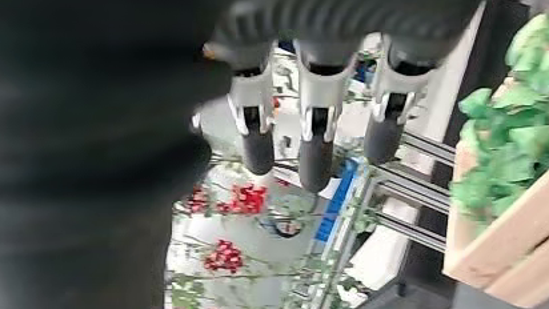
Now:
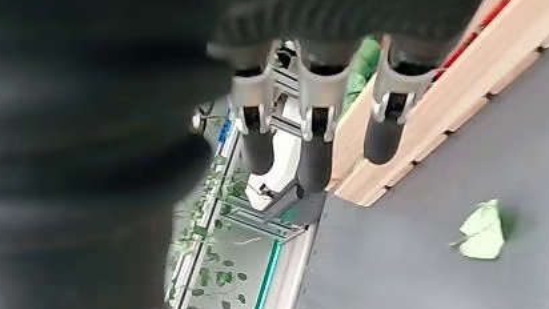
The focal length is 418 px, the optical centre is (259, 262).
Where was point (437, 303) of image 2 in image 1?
out of view
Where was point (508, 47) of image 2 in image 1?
out of view
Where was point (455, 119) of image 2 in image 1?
out of view
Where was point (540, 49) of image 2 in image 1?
out of view
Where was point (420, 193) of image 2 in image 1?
out of view
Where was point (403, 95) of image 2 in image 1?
on the gripper
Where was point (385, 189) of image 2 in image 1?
out of view
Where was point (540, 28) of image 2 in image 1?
out of view
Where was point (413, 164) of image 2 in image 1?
out of view
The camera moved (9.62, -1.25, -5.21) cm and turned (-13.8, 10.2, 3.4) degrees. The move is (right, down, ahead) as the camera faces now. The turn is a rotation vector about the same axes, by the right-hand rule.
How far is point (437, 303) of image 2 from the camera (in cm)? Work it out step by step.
Same point in image 1: out of view, so can't triangulate
Estimated depth ≈ 49.6 cm
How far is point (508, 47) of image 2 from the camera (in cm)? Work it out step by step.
Same point in image 1: out of view, so can't triangulate
Estimated depth ≈ 48.1 cm
